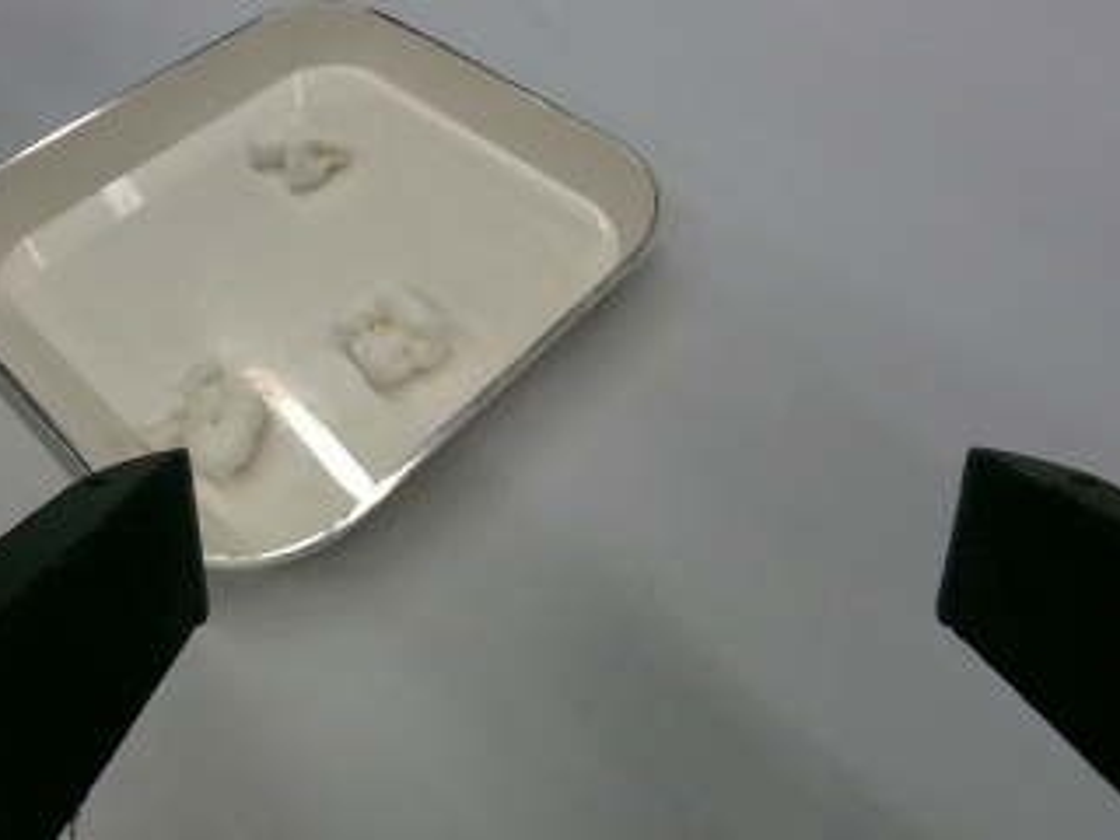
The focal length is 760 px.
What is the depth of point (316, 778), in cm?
14.0
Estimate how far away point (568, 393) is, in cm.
18.3
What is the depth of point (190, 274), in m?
0.204
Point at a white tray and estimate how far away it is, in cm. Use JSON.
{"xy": [127, 257], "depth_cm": 20.8}
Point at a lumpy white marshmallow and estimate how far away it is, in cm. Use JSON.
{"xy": [390, 327], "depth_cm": 18.3}
